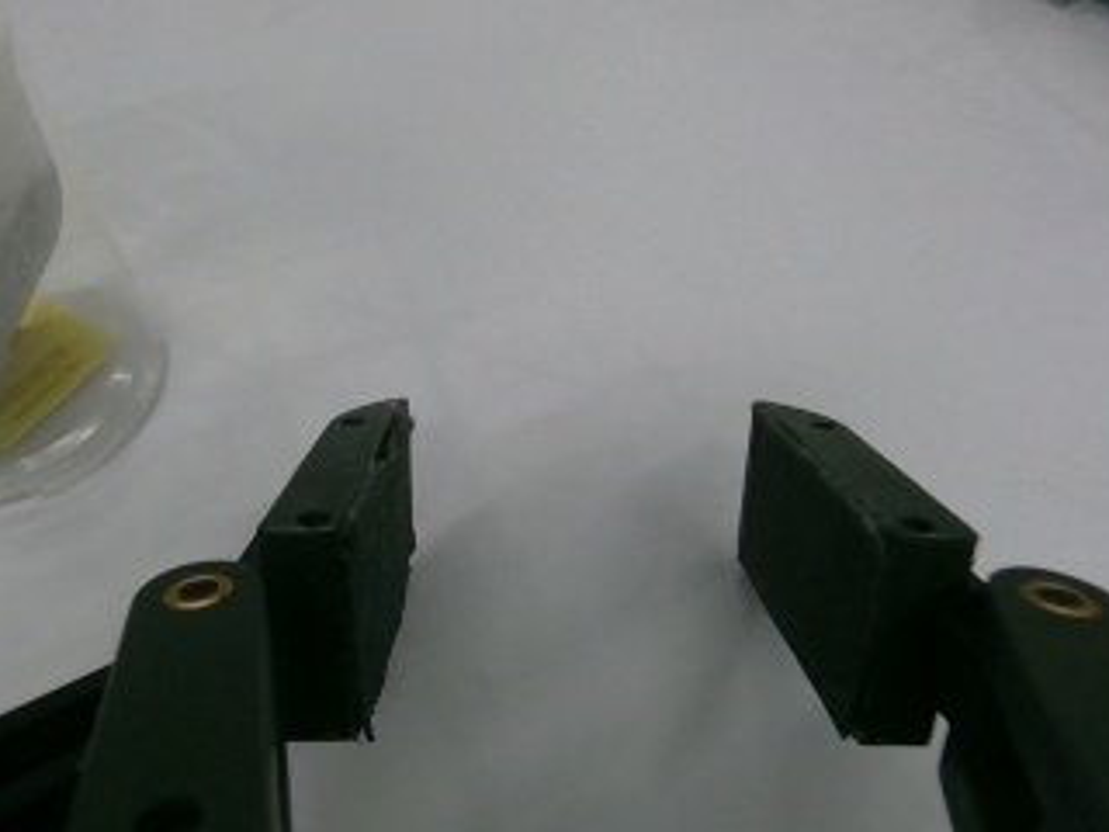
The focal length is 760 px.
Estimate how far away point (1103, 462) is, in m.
0.122
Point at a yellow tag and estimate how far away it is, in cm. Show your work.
Pixel: (60, 344)
Edge pixels: (2, 449), (77, 315)
Apparent span = sqrt((77 - 2)**2 + (449 - 315)**2) = 154 px
True span ~ 2.9 cm
Depth = focal length * true span / apparent span = 760 * 2.9 / 154 = 14.3 cm
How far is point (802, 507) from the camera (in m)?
0.081
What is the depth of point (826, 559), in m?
0.076
